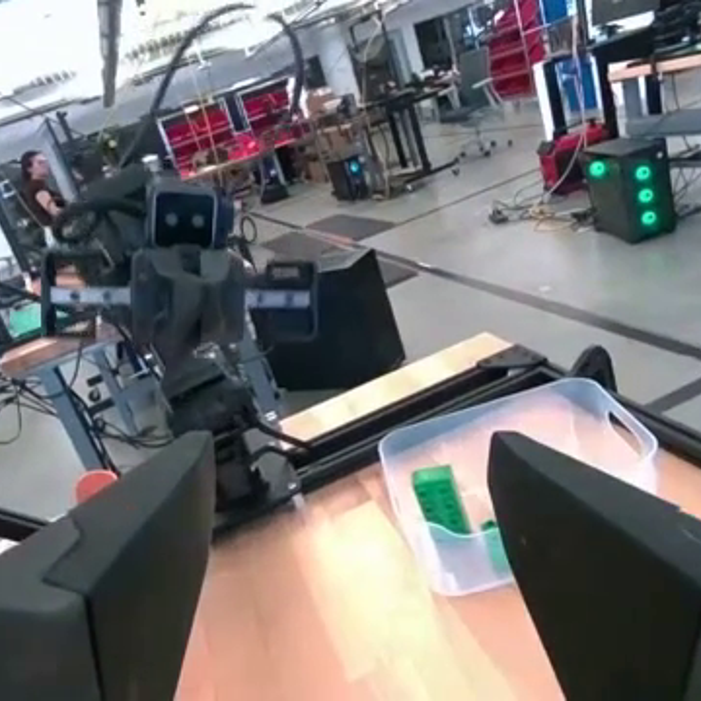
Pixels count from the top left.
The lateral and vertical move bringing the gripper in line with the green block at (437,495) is 0.097 m right and 0.231 m down.
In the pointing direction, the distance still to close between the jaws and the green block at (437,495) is 0.330 m.
